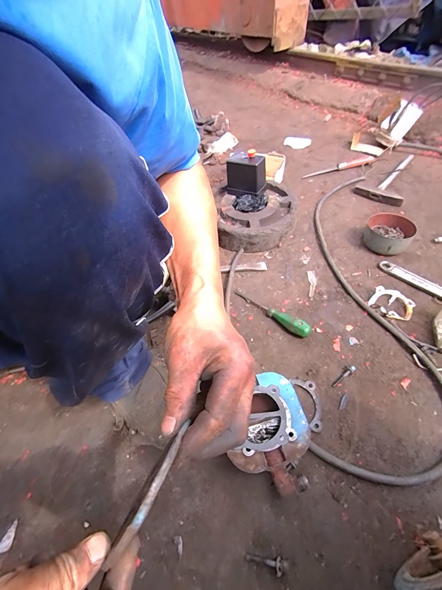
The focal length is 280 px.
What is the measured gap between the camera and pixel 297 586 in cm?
32.6

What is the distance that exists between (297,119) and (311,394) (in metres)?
1.195

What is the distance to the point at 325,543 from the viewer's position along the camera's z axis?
345 mm

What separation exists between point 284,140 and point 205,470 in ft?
3.582

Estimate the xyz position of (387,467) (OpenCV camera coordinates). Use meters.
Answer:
(0.231, 0.239, 0.391)

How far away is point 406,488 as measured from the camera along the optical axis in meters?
0.374

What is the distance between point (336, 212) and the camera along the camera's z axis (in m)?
0.777

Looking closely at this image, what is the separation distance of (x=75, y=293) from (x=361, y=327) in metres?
0.534

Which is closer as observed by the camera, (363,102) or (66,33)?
(66,33)

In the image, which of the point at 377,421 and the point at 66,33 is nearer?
the point at 66,33

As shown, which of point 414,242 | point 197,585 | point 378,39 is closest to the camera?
point 197,585

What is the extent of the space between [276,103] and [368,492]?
1.552 metres

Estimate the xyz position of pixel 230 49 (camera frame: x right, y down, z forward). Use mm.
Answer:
(60, -1474, 1692)

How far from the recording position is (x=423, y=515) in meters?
0.358

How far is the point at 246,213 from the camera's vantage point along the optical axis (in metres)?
0.690

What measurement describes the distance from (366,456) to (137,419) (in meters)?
0.334

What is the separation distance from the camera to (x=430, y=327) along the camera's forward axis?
532 mm

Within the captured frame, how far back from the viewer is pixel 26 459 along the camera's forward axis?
42.6 cm

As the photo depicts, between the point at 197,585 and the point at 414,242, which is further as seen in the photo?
the point at 414,242

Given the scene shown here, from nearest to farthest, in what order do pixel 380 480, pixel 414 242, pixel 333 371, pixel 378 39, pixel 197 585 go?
1. pixel 197 585
2. pixel 380 480
3. pixel 333 371
4. pixel 414 242
5. pixel 378 39

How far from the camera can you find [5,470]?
419 millimetres

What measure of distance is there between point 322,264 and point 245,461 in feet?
1.487

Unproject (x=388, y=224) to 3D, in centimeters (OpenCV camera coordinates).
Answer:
(40.8, -17.1, 68.4)
